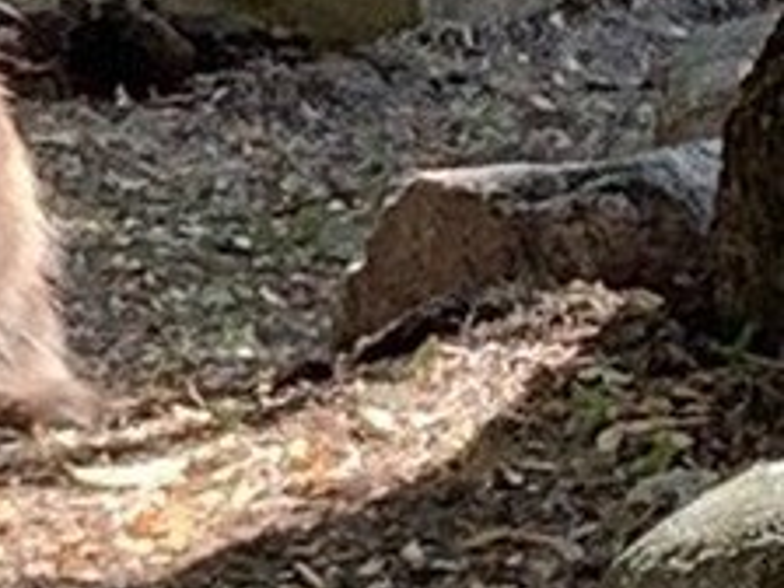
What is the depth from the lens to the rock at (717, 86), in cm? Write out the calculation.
Edge pixels: (783, 12), (658, 143)
Actual span across the view: about 30.5 cm
Apparent span = sqrt((783 - 658)^2 + (143 - 12)^2) = 181 px
Focal length: about 4780 px
Depth = focal length * actual span / apparent span = 4780 * 30.5 / 181 = 805.5 cm
